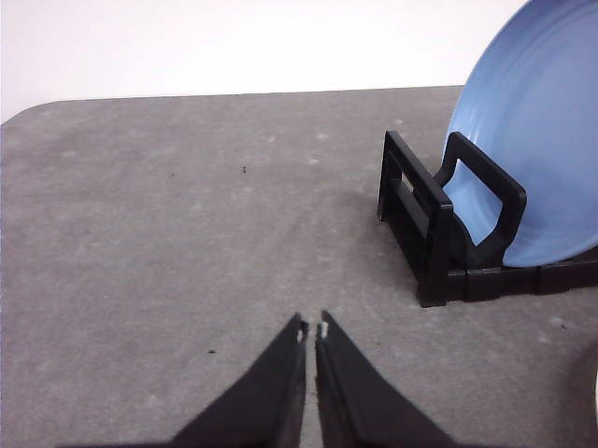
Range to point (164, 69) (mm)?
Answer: Along the camera's viewing axis, point (164, 69) is 686 millimeters out.
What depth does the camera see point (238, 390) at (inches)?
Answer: Point (238, 390) has a depth from the camera of 3.2 inches.
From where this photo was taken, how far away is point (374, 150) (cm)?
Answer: The depth of point (374, 150) is 50.5 centimeters.
